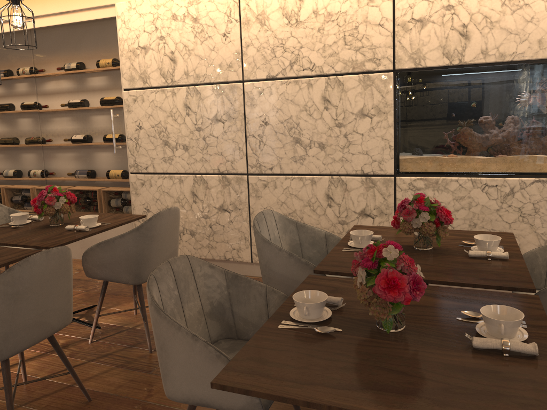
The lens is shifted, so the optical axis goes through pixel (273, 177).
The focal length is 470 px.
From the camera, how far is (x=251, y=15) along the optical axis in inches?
152

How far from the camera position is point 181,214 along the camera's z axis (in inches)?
173

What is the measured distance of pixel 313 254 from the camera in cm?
292

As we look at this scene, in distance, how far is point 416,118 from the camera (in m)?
3.53

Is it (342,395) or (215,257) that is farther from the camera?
(215,257)

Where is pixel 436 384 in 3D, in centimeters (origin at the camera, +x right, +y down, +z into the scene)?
(42, 54, 122)

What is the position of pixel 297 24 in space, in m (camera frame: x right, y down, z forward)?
(0.19, -1.21, 3.74)

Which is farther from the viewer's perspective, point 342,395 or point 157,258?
point 157,258

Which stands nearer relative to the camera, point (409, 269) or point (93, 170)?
point (409, 269)

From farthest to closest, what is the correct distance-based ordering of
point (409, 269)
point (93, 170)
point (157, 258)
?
point (93, 170) → point (157, 258) → point (409, 269)

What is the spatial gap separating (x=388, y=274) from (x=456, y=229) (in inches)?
91.2

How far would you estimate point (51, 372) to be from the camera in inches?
108

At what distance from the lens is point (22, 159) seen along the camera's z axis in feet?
16.8

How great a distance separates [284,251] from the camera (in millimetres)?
2459

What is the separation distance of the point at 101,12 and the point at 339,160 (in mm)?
2678

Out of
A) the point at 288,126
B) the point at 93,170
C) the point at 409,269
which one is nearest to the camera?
the point at 409,269

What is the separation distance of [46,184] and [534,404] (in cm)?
497

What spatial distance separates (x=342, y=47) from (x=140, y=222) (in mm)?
2504

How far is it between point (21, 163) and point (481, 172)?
458 centimetres

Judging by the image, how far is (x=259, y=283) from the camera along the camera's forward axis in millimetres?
2041

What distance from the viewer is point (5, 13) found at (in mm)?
4886

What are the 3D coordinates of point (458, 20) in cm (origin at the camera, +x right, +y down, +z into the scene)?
(130, -111, 332)

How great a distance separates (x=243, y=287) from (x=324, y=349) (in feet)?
2.22
